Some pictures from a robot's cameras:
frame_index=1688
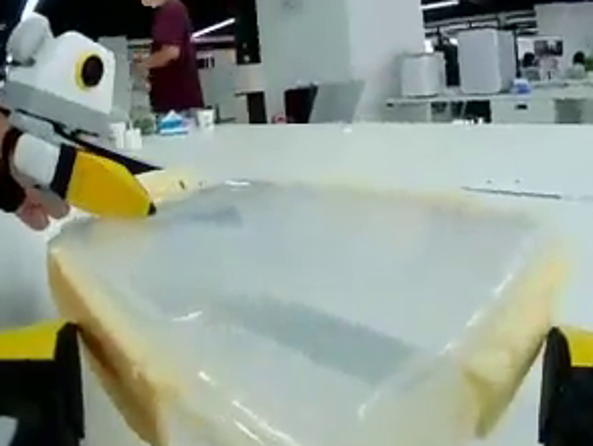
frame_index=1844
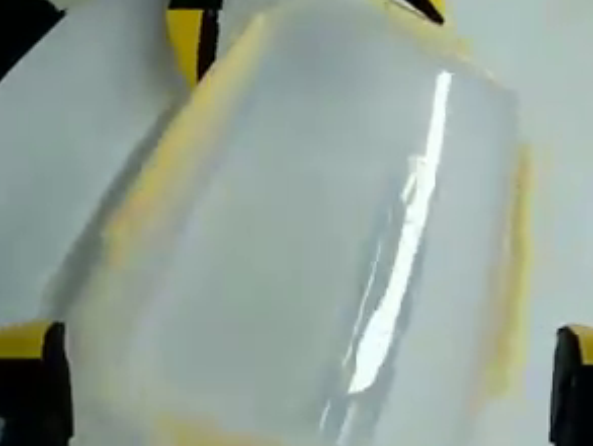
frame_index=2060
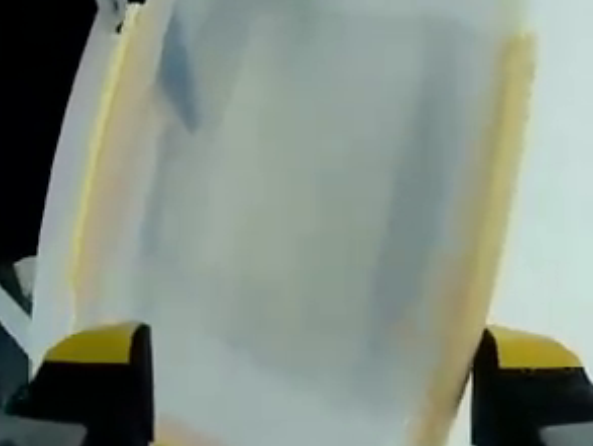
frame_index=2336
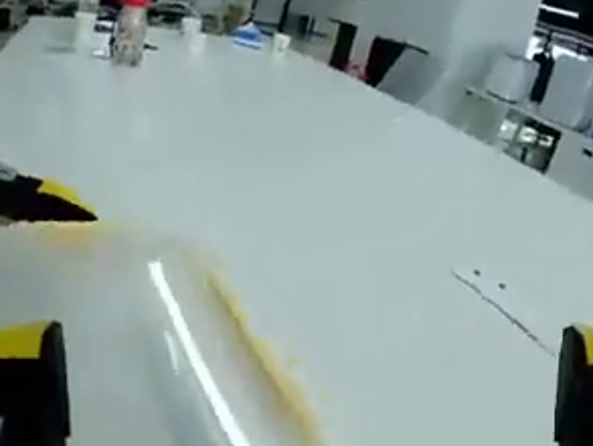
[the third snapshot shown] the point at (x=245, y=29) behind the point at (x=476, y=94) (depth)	0.05m.
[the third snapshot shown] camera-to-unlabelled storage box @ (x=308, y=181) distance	0.20m.
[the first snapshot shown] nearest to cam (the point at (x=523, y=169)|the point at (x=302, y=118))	The point at (x=523, y=169).
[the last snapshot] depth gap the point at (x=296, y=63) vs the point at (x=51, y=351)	1.41m.
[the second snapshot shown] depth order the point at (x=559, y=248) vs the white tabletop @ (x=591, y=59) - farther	The white tabletop @ (x=591, y=59).
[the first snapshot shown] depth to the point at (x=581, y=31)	4.66m.
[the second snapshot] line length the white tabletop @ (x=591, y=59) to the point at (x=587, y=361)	0.49m.
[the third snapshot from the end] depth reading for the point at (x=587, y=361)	0.08m.
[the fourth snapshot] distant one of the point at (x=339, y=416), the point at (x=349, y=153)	The point at (x=349, y=153).
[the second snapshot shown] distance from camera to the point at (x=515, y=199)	0.27m.
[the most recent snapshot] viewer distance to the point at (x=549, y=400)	0.29m.
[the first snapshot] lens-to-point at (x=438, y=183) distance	0.53m.
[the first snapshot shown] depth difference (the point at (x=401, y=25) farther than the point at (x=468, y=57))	0.81m.
